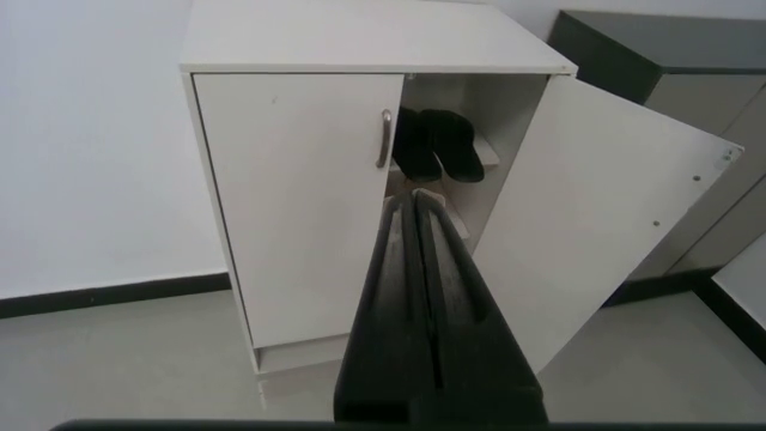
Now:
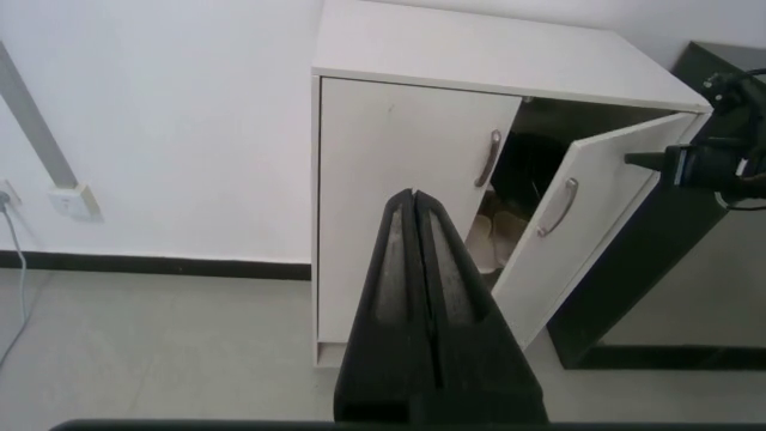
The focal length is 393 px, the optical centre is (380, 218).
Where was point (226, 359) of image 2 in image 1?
[160, 386]
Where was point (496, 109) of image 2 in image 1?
[381, 89]
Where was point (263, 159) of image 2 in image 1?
[165, 170]
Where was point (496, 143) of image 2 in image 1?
[388, 122]
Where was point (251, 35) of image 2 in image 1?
[123, 37]
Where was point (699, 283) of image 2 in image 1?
hidden
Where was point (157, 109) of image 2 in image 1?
[26, 129]
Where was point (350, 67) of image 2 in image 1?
[221, 61]
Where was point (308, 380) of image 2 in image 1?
[252, 389]
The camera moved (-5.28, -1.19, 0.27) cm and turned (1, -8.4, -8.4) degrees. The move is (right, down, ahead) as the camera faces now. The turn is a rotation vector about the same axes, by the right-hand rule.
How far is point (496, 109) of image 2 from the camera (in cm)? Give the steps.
Match in image 1: (381, 89)
Lens distortion: small
With the camera's turn undone = (381, 89) rotated by (-1, 8.4, 8.4) degrees = (457, 100)
Parallax in x = 457 - 496 = -39 px
Pixels from centre = 457 - 380 = 77 px
Depth = (focal length * move right - pixels from centre * move ahead) / parallax = (393 * (-5.28) - 77 * 0.27) / (-39) = (-2075.04 - 20.79) / (-39) = -2095.83 / (-39) = 53.7 cm
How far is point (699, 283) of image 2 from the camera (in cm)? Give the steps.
Match in image 1: hidden, so can't triangulate
Depth by eye: about 90.2 cm
